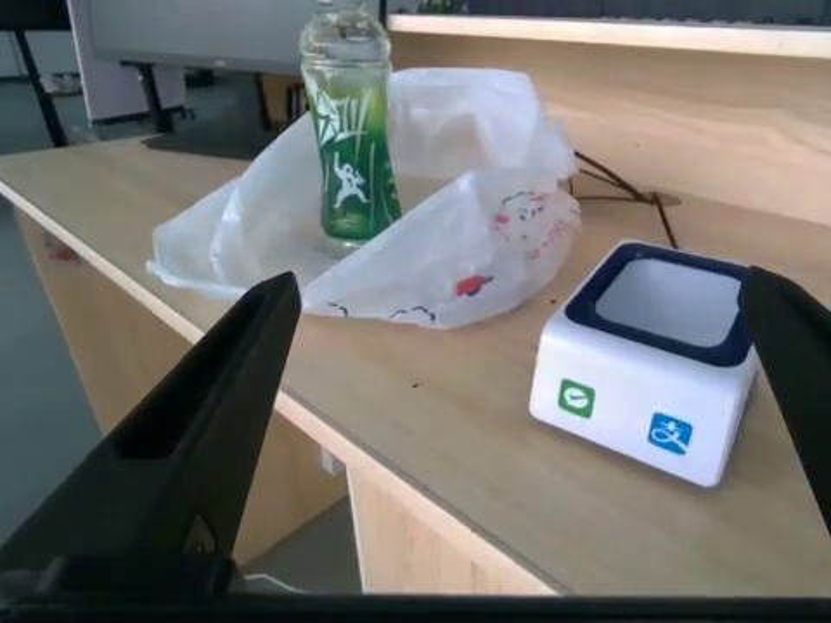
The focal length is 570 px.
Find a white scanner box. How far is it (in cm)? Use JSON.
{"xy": [648, 360], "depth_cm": 25.4}
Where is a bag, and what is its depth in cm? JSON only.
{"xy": [468, 256], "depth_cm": 36.7}
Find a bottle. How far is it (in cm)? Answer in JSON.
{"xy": [343, 40], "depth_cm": 40.3}
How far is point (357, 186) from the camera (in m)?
0.456
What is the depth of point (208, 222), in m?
0.418
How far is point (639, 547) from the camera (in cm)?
23.6
